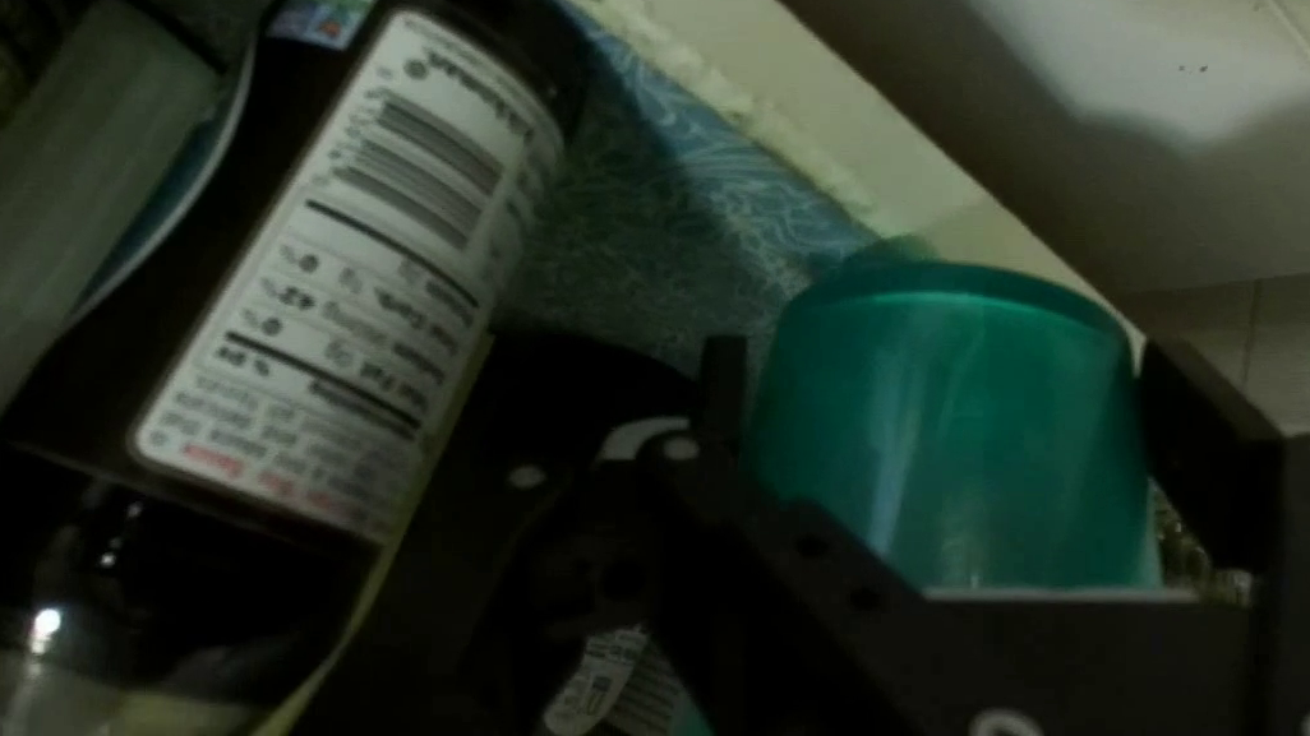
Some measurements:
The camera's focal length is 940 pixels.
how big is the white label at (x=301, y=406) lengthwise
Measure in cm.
That's around 6.0 cm.
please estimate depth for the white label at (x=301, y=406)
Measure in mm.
Around 104 mm.
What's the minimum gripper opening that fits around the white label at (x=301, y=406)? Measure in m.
Approximately 0.031 m.
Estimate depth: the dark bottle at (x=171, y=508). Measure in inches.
That's 3.8 in.
